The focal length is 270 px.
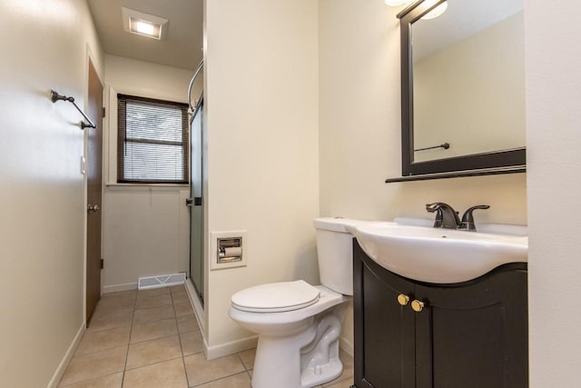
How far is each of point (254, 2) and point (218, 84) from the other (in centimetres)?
61

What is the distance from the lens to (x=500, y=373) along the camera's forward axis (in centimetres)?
64

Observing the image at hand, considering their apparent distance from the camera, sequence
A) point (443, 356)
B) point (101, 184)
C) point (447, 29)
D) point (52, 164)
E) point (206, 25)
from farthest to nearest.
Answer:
point (101, 184), point (206, 25), point (52, 164), point (447, 29), point (443, 356)

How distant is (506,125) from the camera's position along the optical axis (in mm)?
887

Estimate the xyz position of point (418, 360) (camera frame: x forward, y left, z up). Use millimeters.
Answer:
(852, -409, -533)

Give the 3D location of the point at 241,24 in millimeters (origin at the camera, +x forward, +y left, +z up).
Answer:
(1644, 306, 1051)

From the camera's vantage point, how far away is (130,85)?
275 centimetres

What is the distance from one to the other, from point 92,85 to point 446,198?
8.62ft

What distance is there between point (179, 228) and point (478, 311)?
2.80m

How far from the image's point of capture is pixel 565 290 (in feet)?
1.34

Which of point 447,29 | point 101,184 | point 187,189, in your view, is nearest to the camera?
point 447,29

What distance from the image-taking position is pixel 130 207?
2717 millimetres

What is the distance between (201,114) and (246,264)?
123cm

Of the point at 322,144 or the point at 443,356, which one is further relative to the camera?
the point at 322,144

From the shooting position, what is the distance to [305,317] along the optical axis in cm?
119

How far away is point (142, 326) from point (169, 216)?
1205 millimetres

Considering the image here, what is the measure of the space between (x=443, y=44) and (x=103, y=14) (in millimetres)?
2517

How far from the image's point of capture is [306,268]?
184 cm

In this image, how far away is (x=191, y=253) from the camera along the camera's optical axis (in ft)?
9.27

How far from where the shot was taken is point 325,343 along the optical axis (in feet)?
4.66

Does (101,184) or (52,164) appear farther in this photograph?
(101,184)

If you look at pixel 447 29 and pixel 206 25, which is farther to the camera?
pixel 206 25

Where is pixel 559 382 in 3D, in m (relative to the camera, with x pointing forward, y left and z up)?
(0.41, -0.42, -0.29)
